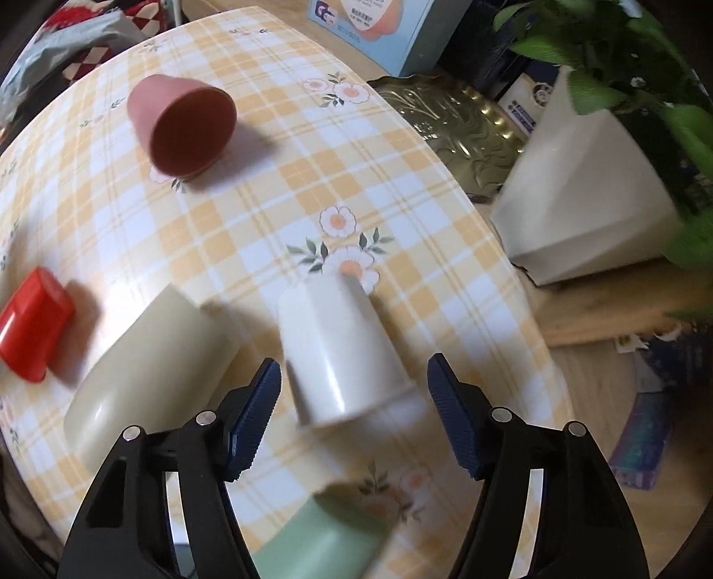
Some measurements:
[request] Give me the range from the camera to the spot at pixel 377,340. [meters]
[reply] 0.127 meters
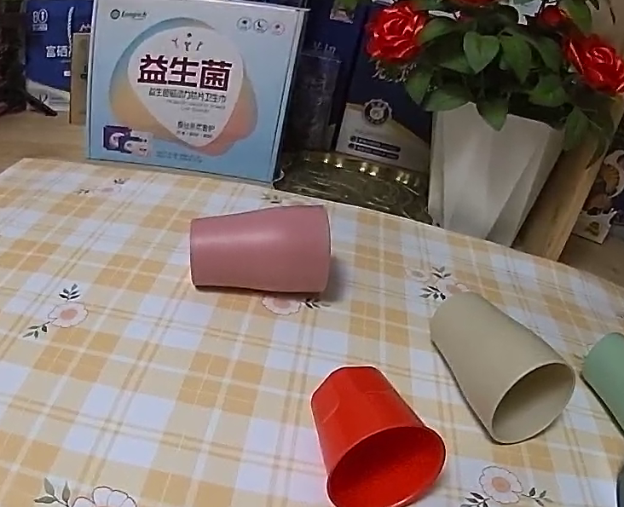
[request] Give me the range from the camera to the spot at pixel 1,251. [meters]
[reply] 0.422 meters
